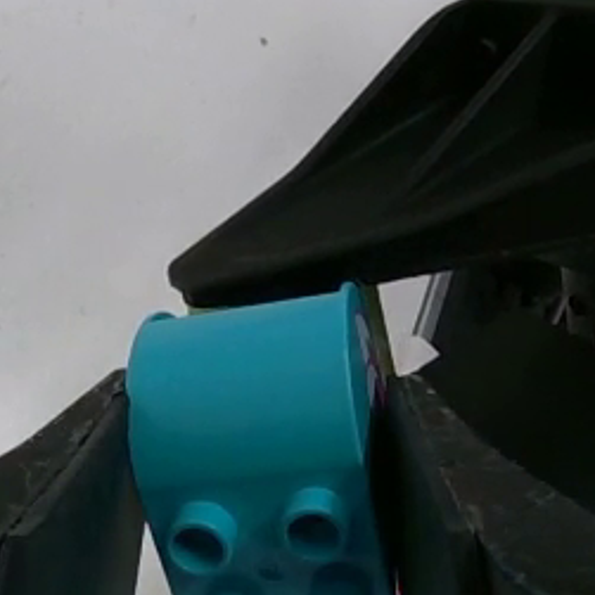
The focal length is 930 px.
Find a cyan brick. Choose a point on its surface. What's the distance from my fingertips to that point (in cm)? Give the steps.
Where the fingertips would meet: pixel (264, 391), depth ≈ 14.9 cm
Cyan brick: pixel (252, 517), depth ≈ 12.9 cm
Forward = object depth - fingertip depth = 12.9 - 14.9 = -2.0 cm
Right of the fingertips ≈ -0.1 cm
Down from the fingertips ≈ 1.5 cm
Distance = sqrt(forward^2 + right^2 + down^2) = sqrt((-2.0)^2 + (-0.1)^2 + 1.5^2) = 2.5 cm
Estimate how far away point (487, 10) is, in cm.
17.0
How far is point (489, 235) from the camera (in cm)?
13.8
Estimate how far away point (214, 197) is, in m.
0.38
